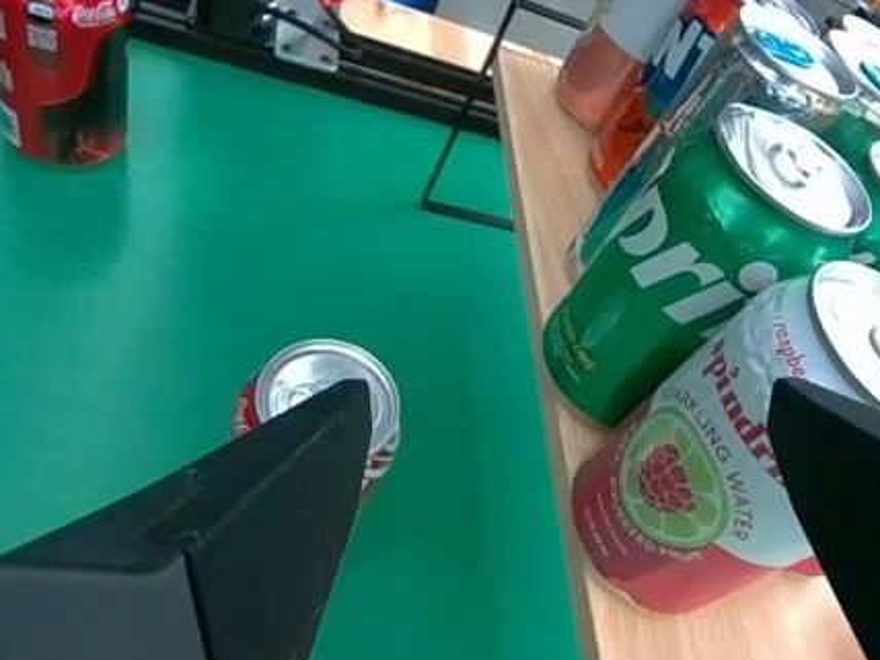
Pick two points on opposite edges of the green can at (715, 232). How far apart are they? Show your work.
Actual size ≈ 12.9 cm
Opposite edges: (545, 356), (832, 149)
Apparent size = √((832 - 545)² + (356 - 149)²) = 354 px
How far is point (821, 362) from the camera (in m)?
0.156
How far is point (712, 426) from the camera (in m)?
0.176
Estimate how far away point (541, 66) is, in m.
0.430
